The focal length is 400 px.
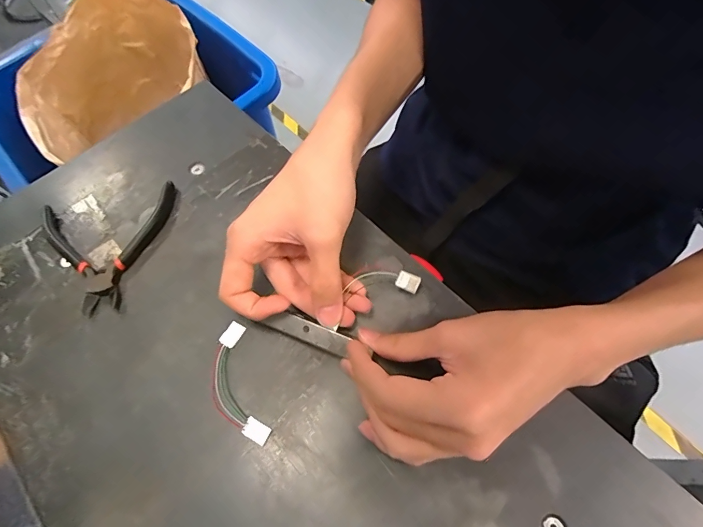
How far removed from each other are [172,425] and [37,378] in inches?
4.27

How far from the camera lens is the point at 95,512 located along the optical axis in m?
0.246

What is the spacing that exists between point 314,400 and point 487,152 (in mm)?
288

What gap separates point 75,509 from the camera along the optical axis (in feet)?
0.811

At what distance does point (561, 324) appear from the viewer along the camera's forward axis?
231mm

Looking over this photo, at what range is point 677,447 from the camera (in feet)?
3.171

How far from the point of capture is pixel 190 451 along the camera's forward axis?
26.0cm

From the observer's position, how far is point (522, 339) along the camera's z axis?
0.223 m

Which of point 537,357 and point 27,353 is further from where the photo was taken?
point 27,353

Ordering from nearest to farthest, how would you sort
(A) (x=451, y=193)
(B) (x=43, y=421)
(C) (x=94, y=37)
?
(B) (x=43, y=421) → (A) (x=451, y=193) → (C) (x=94, y=37)

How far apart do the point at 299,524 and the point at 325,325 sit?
12.0cm

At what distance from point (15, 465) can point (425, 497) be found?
10.49 inches

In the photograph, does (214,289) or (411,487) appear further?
(214,289)

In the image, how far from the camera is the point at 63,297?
1.029ft

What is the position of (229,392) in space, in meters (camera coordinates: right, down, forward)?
(-0.085, 0.089, 0.275)

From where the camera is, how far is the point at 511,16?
32.6 cm

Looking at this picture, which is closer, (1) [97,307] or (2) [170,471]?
(2) [170,471]

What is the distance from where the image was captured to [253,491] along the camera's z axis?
0.811 ft

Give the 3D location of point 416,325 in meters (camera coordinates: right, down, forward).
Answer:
(0.048, 0.045, 0.291)

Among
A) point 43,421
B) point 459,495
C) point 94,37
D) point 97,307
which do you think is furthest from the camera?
point 94,37

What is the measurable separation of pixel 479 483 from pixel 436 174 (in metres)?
0.299

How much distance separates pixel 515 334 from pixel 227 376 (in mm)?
192

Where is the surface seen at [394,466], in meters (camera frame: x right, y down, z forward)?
(0.027, 0.128, 0.250)
